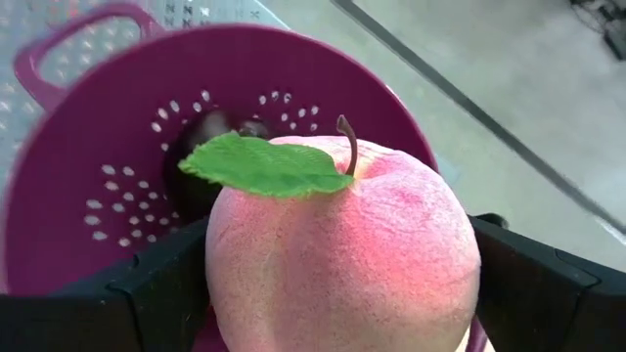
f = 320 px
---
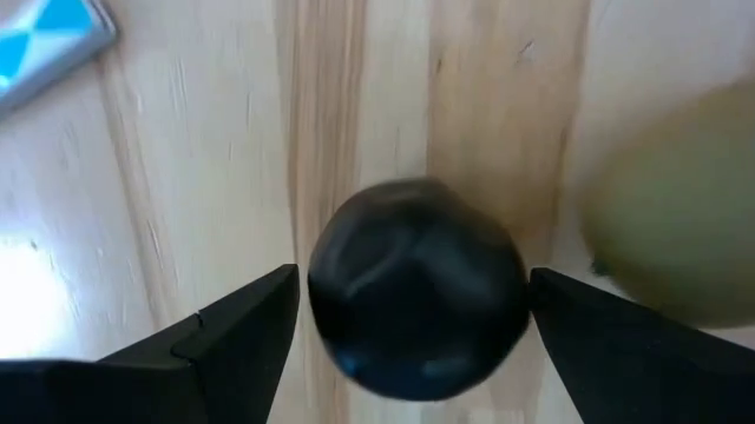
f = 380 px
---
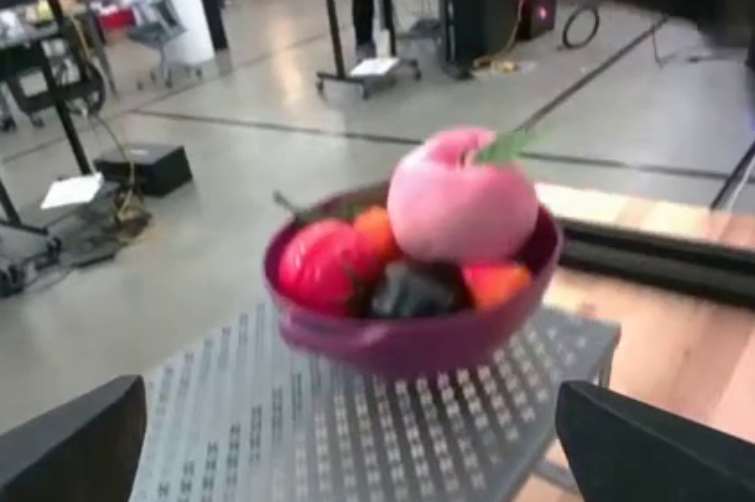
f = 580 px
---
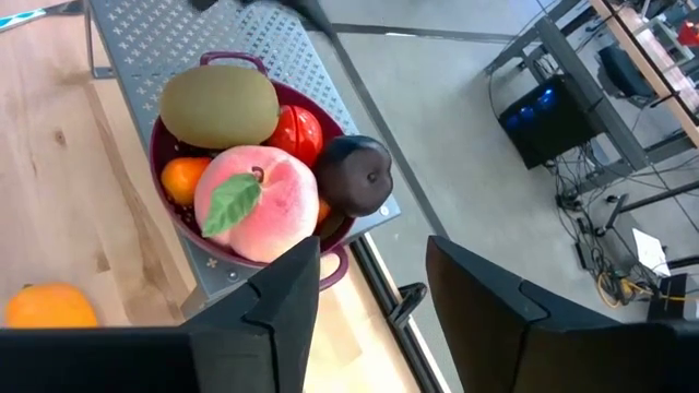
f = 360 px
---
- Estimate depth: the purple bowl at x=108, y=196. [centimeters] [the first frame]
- roughly 12.0cm
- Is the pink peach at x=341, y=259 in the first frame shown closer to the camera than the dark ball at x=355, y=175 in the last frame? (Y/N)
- Y
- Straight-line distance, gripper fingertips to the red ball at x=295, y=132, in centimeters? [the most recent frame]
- roughly 17.6cm
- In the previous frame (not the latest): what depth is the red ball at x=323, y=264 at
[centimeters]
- roughly 28.8cm
